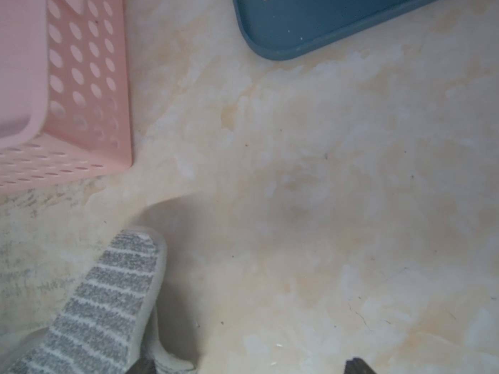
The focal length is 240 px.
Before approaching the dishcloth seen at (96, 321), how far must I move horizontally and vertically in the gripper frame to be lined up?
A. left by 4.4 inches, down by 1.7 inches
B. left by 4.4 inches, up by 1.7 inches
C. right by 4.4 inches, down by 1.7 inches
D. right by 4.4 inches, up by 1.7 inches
A
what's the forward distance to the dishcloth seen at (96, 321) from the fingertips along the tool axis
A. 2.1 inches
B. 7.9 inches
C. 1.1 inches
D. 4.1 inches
A
